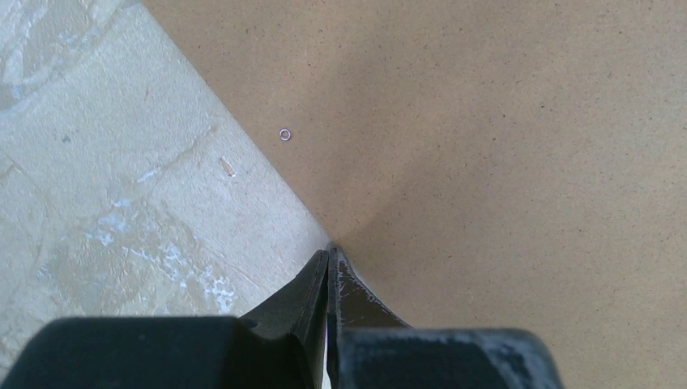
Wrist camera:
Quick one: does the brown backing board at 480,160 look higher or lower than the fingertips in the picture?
higher
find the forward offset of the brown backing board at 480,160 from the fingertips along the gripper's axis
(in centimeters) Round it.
2
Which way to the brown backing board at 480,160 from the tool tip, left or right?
right
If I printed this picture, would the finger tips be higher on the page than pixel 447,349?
yes
